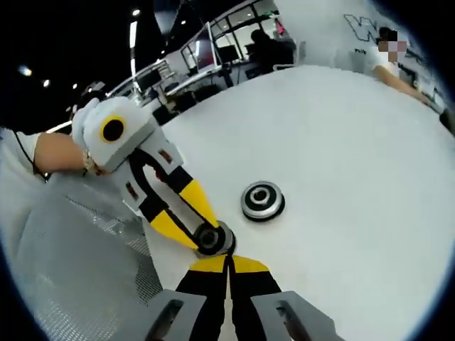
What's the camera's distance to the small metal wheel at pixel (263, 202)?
Close to 13.5 cm.
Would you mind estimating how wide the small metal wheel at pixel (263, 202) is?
About 4.1 cm.
